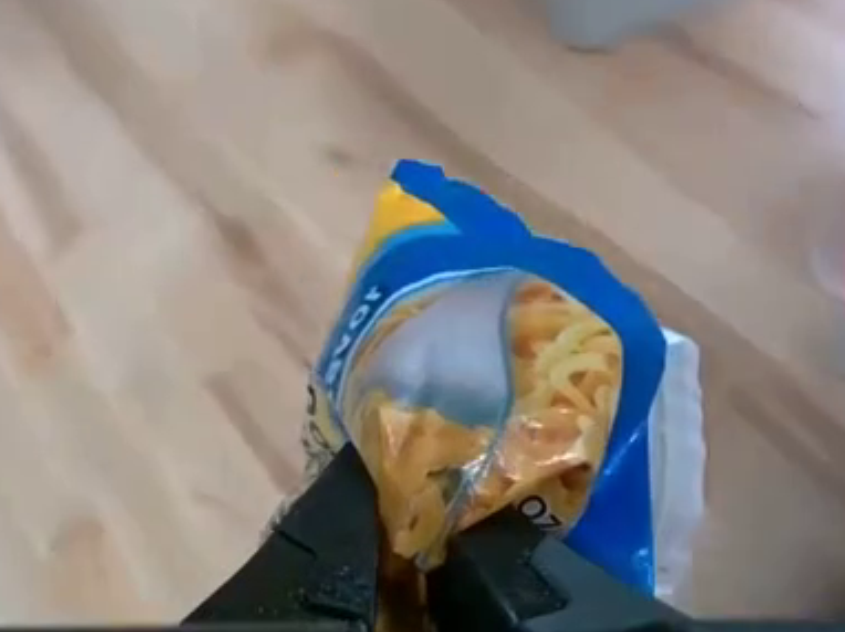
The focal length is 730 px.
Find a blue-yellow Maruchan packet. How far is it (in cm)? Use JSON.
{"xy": [487, 370], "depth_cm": 9.0}
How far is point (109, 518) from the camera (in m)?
0.367
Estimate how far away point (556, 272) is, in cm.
10.0
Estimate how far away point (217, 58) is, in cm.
41.6
